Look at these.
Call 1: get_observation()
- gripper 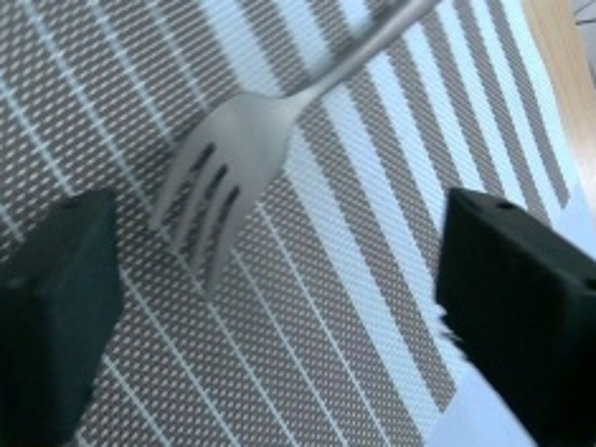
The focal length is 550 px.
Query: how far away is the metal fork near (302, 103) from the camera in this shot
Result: 5.6 inches
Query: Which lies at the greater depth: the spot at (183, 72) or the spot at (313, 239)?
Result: The spot at (313, 239)
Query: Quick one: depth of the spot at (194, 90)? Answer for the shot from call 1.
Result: 4.7 inches
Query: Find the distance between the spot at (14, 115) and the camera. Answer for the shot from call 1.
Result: 3.7 inches
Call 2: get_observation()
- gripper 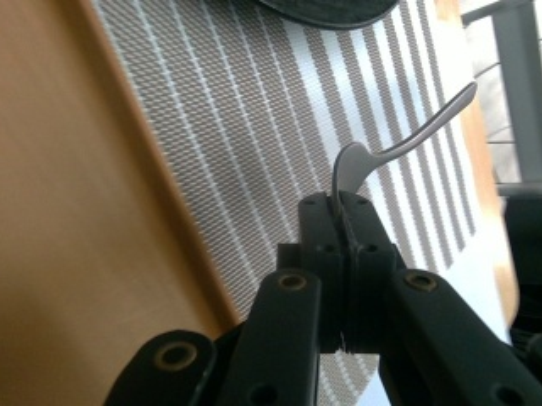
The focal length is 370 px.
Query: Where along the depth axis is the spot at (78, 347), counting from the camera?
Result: 4.3 inches
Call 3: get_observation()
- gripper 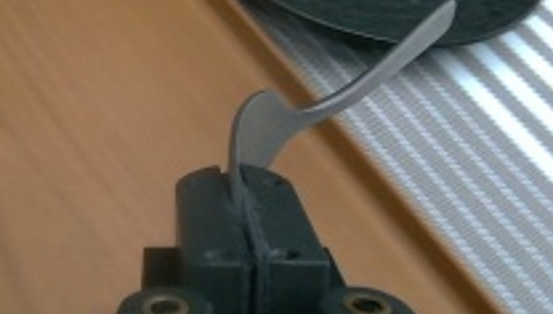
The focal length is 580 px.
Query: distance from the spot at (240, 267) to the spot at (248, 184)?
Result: 1.3 inches
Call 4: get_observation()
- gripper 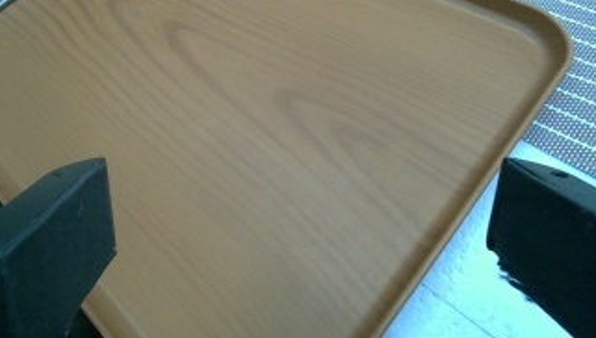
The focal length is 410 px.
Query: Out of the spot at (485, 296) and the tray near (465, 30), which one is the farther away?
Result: The tray near (465, 30)
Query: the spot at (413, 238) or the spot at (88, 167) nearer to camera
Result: The spot at (88, 167)
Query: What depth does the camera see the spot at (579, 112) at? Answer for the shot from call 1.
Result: 10.8 inches
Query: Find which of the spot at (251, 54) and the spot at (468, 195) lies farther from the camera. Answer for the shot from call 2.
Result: The spot at (468, 195)
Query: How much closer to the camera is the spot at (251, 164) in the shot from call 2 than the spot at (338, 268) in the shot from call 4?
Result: 1.2 inches
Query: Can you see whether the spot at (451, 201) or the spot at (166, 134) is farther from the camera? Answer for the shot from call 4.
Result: The spot at (166, 134)
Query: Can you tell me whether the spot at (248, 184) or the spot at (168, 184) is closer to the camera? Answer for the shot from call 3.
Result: The spot at (248, 184)
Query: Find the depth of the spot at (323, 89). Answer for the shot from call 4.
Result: 8.9 inches
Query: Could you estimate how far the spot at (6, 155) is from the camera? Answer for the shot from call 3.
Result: 8.2 inches
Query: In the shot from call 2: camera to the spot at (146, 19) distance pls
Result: 4.7 inches
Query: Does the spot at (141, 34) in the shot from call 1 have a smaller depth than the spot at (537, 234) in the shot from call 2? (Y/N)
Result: Y
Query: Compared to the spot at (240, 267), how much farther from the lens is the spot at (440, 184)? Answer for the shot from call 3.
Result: 7.1 inches
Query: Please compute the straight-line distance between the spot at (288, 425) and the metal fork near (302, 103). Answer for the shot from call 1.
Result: 3.2 inches
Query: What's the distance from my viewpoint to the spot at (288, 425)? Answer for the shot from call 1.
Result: 5.6 inches
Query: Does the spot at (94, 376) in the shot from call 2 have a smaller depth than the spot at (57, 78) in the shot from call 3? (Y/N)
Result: Y
